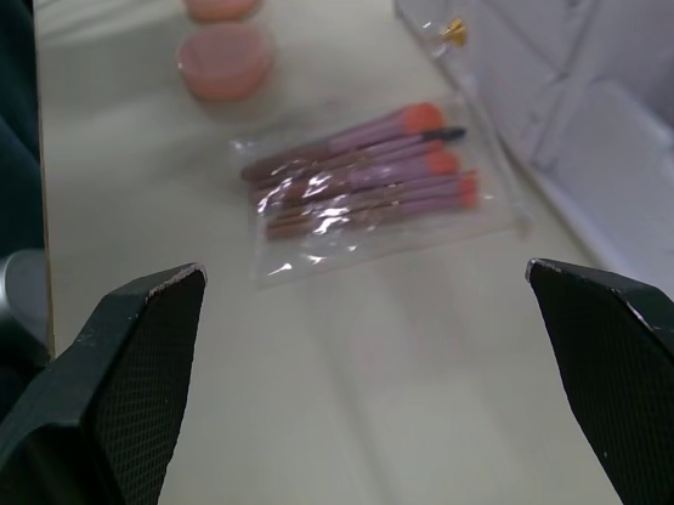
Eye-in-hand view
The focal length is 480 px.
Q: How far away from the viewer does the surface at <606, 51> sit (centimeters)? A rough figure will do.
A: About 17cm
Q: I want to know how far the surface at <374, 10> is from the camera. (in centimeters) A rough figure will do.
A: About 31cm
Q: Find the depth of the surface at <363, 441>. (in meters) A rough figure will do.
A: About 0.18m
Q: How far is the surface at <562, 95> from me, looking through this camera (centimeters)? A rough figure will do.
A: About 18cm
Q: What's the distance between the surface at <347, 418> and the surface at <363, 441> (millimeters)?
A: About 10mm
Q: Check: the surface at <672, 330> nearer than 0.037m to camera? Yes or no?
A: No
